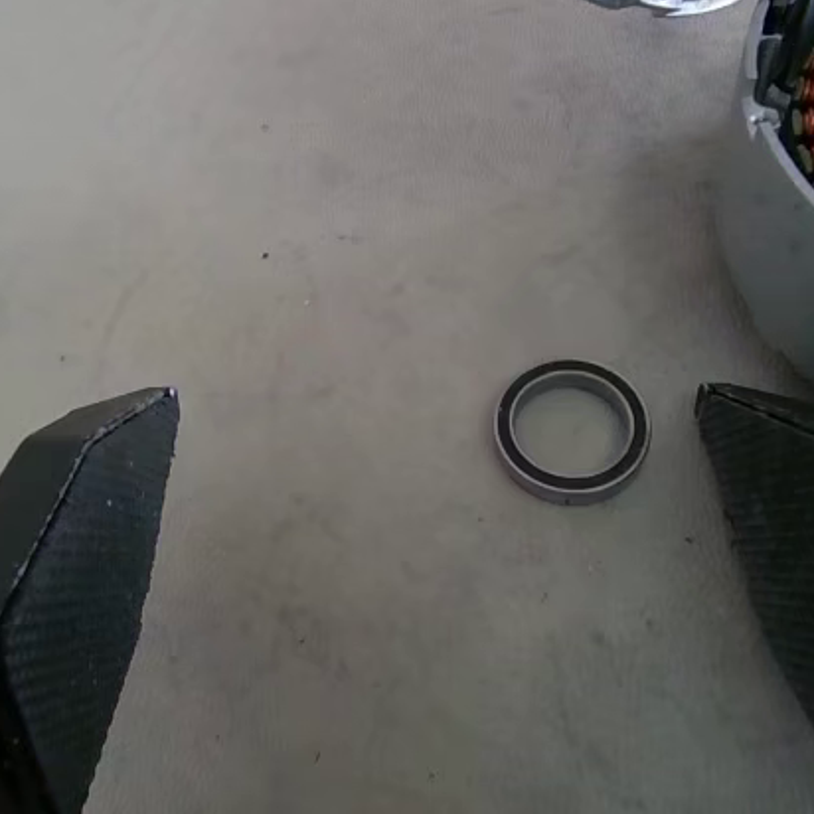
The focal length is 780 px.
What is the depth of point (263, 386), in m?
0.12
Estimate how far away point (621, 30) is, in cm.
14.9
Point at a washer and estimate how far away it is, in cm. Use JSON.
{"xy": [573, 374], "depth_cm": 10.8}
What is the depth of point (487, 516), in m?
0.10
